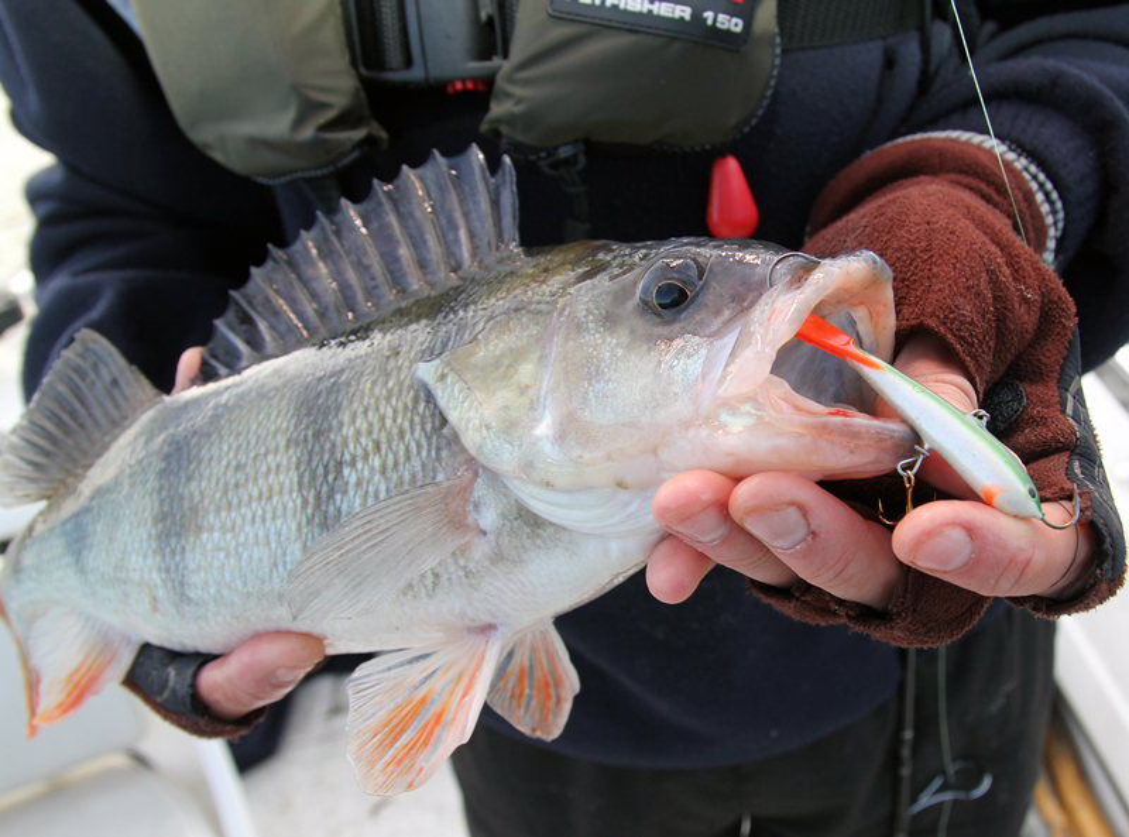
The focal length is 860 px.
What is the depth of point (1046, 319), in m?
0.298
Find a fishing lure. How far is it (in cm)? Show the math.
Location: (940, 429)
Edge pixels: (807, 319), (1067, 528)
Span in pixels = sqrt((1067 - 807)**2 + (528 - 319)**2) = 334 px
Physical span ~ 8.0 cm
Depth = focal length * physical span / span in pixels = 860 * 8.0 / 334 = 20.6 cm
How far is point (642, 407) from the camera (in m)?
0.253
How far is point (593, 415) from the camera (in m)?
0.264
